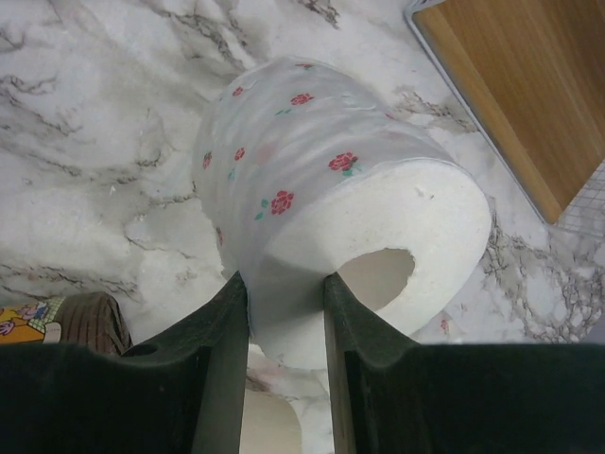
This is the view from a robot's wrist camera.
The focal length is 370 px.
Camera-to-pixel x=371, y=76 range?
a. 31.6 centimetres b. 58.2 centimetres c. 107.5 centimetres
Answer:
a. 31.6 centimetres
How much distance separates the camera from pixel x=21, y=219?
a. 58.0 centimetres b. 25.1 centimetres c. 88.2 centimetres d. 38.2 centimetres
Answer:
b. 25.1 centimetres
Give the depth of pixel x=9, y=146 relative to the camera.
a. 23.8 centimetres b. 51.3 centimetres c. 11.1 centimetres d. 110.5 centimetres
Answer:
a. 23.8 centimetres
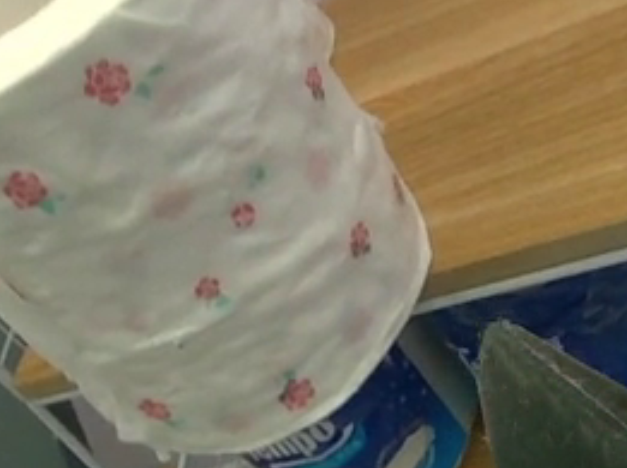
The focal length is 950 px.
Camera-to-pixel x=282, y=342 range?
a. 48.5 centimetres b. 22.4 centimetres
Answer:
b. 22.4 centimetres
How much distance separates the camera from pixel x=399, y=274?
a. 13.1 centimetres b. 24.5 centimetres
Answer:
b. 24.5 centimetres
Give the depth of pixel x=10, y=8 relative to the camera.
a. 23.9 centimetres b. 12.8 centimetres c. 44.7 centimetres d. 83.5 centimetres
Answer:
a. 23.9 centimetres
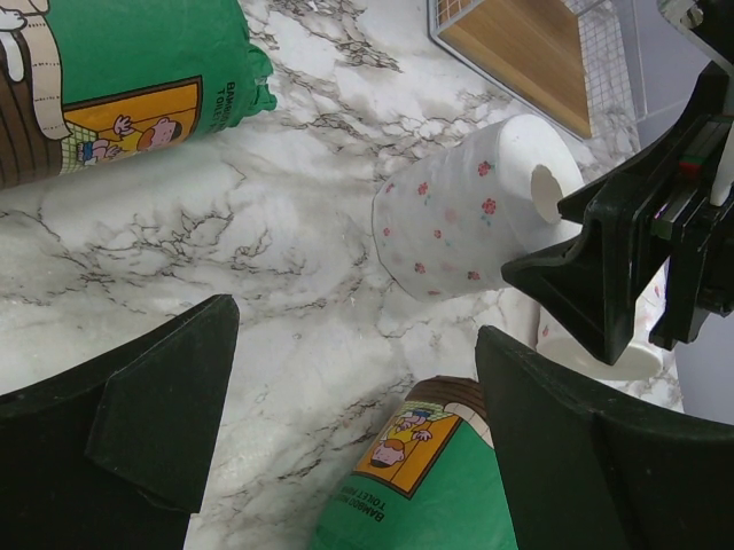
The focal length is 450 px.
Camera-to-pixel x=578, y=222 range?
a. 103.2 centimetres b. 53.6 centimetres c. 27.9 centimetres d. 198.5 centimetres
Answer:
c. 27.9 centimetres
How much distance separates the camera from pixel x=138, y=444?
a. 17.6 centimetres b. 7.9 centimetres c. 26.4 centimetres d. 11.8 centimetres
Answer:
b. 7.9 centimetres
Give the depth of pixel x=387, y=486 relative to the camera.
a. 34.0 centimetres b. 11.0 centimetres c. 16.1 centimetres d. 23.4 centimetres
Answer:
d. 23.4 centimetres
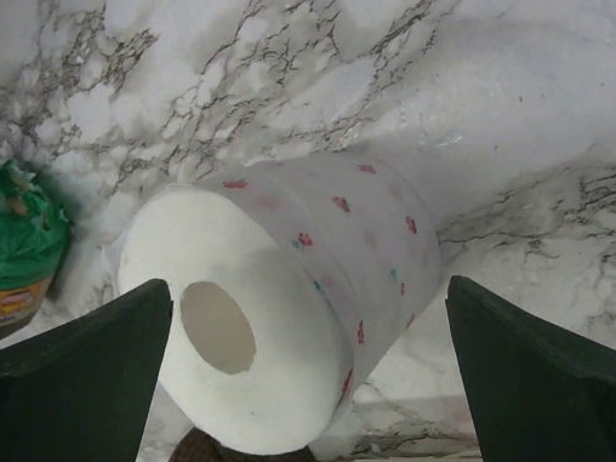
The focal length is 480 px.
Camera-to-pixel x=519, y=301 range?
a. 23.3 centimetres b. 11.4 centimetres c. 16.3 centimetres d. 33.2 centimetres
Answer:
a. 23.3 centimetres
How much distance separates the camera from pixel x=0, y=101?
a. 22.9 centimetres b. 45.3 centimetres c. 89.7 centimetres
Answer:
b. 45.3 centimetres
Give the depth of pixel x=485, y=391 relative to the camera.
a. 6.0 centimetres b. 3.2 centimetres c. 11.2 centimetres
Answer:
c. 11.2 centimetres
